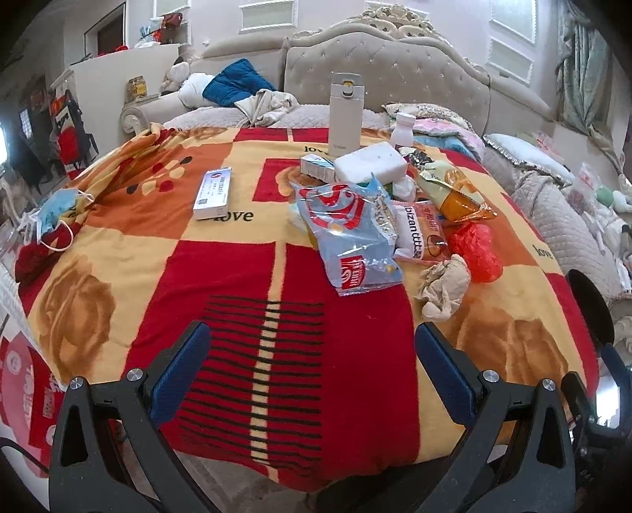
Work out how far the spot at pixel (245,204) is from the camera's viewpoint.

roughly 0.325 m

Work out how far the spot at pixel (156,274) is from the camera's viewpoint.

roughly 0.229 m

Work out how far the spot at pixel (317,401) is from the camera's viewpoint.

roughly 0.153 m

